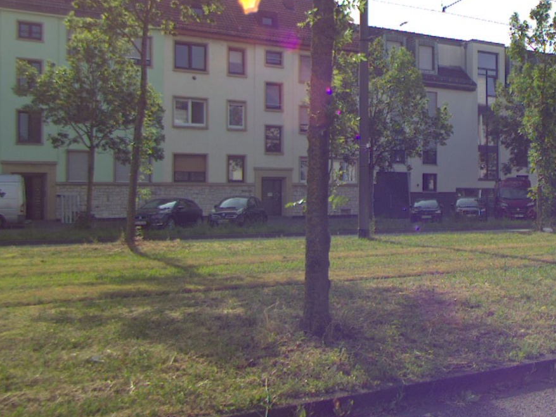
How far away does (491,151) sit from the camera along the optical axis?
45.9 m

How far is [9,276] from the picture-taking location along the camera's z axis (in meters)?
10.1

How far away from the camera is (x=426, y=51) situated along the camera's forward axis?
4361 cm

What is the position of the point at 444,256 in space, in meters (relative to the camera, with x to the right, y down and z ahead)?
(3.13, 0.87, 11.42)

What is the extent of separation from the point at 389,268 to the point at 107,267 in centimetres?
462

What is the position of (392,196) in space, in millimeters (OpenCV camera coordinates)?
(7868, -811, 42357)

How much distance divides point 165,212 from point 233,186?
12196mm

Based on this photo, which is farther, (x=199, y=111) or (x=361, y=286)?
(x=199, y=111)

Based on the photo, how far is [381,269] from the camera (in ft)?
31.6

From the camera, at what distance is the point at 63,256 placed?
41.9 feet

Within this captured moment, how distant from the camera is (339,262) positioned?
11.0 m

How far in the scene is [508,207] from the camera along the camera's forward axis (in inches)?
1259

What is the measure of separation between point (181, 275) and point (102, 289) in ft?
4.96

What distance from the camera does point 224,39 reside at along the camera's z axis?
124 feet

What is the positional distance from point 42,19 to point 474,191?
29631 mm

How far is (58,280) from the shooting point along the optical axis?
949 cm

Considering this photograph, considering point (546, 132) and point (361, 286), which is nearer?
point (361, 286)

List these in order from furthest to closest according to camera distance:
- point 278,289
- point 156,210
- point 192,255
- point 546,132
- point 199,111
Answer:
point 199,111
point 156,210
point 546,132
point 192,255
point 278,289

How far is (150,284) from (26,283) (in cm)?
177

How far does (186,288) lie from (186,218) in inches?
692

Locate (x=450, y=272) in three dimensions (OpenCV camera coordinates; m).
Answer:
(2.60, 0.94, 9.20)

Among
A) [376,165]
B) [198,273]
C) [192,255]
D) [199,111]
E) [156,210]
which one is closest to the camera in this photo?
[198,273]

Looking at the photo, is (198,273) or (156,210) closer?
(198,273)
